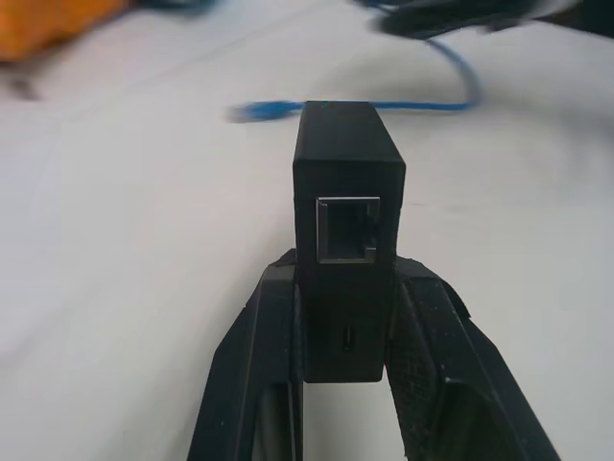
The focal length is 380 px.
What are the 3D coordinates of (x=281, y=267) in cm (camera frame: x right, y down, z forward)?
(-0.6, 0.8, 8.5)

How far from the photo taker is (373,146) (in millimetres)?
79

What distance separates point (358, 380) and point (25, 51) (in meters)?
0.33

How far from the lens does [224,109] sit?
0.829ft

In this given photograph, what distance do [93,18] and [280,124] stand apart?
21.3 cm

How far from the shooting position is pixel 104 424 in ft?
0.39

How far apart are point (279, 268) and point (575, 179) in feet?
0.80

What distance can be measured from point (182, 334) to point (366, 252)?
96 millimetres

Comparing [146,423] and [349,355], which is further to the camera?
[146,423]

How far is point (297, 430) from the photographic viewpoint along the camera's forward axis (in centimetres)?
6.3

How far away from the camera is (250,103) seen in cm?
26.1

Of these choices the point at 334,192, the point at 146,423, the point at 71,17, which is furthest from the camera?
the point at 71,17

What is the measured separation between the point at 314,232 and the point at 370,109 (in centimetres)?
5.3

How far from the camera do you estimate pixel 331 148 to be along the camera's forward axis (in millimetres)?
78

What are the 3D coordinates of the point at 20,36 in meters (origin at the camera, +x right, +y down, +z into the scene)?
(-0.199, -0.136, 0.259)

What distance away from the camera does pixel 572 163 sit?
0.837ft

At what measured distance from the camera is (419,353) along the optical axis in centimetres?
6.5

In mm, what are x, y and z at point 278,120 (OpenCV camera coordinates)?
(-19, -74, 249)

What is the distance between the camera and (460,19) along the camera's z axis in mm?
201

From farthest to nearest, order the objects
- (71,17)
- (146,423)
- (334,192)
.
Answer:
(71,17) > (146,423) > (334,192)

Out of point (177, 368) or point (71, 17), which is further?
point (71, 17)

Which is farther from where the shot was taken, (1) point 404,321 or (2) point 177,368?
(2) point 177,368

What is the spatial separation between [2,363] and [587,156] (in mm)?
346
